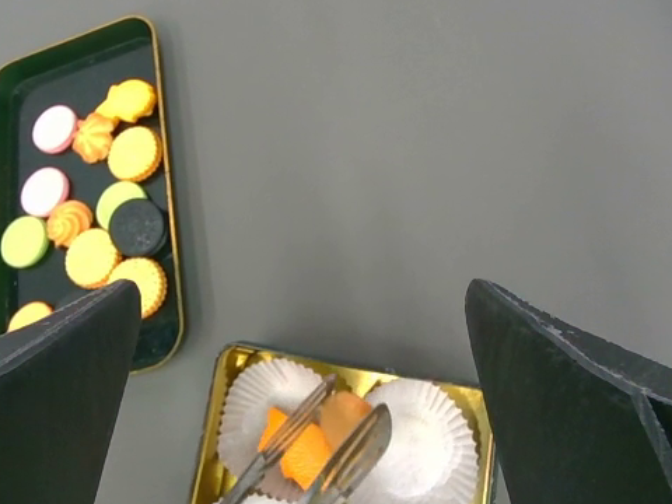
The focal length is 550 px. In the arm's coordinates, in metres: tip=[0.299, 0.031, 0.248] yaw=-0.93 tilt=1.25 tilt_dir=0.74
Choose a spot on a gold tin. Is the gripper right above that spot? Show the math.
Gold tin: at (213, 480)
Spot straight below the gripper: (407, 368)
Offset right in the picture: about -0.122 m
Offset up in the picture: about -0.069 m
Picture right, in the arm's axes = (cos(yaw), sin(yaw)) = (cos(-0.93), sin(-0.93)) = (0.598, -0.802)
Picture up, in the arm's axes = (-sin(yaw), cos(yaw)) = (0.802, 0.598)
Move = offset right * picture right + offset up * picture up = -0.122 * (0.598, -0.802) + (-0.069) * (0.802, 0.598) = (-0.128, 0.057) m
Target = tip + move = (0.299, 0.031) + (-0.128, 0.057) = (0.171, 0.088) m
Distance to move = sqrt((-0.128)^2 + 0.057^2) = 0.140 m
Lined up (within 0.02 m)? 0.140 >= 0.02, so no
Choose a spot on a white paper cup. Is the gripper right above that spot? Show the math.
White paper cup: at (419, 490)
Spot straight below the gripper: (407, 368)
Offset right in the picture: about 0.005 m
Offset up in the picture: about -0.072 m
Picture right, in the arm's axes = (cos(yaw), sin(yaw)) = (cos(-0.93), sin(-0.93)) = (0.598, -0.802)
Picture up, in the arm's axes = (-sin(yaw), cos(yaw)) = (0.802, 0.598)
Move = offset right * picture right + offset up * picture up = 0.005 * (0.598, -0.802) + (-0.072) * (0.802, 0.598) = (-0.055, -0.047) m
Target = tip + move = (0.299, 0.031) + (-0.055, -0.047) = (0.244, -0.016) m
Distance to move = sqrt((-0.055)^2 + (-0.047)^2) = 0.072 m
Lined up (within 0.02 m)? 0.072 >= 0.02, so no
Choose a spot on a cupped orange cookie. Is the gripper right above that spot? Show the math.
Cupped orange cookie: at (136, 151)
Spot straight below the gripper: (407, 368)
Offset right in the picture: about -0.209 m
Offset up in the picture: about 0.176 m
Picture right, in the arm's axes = (cos(yaw), sin(yaw)) = (cos(-0.93), sin(-0.93)) = (0.598, -0.802)
Picture up, in the arm's axes = (-sin(yaw), cos(yaw)) = (0.802, 0.598)
Move = offset right * picture right + offset up * picture up = -0.209 * (0.598, -0.802) + 0.176 * (0.802, 0.598) = (0.016, 0.273) m
Target = tip + move = (0.299, 0.031) + (0.016, 0.273) = (0.315, 0.304) m
Distance to move = sqrt(0.016^2 + 0.273^2) = 0.273 m
Lined up (within 0.02 m)? 0.273 >= 0.02, so no
